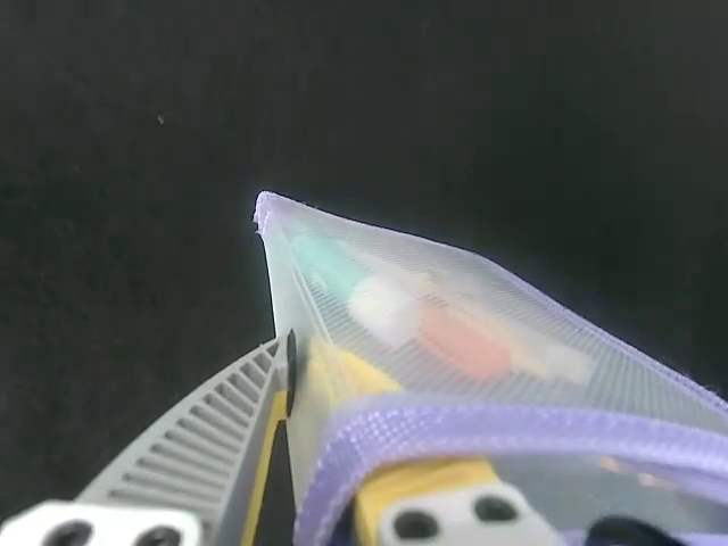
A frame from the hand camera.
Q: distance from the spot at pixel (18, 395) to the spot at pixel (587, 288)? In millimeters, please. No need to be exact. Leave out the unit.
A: 332
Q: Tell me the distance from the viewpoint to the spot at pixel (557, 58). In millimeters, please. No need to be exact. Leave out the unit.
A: 327
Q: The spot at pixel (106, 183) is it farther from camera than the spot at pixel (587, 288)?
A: no
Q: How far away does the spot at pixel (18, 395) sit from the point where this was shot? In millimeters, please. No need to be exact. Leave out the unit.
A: 273
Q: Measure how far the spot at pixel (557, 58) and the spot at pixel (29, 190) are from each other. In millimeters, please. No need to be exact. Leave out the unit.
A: 319
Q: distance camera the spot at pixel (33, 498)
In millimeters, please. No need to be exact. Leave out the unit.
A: 273
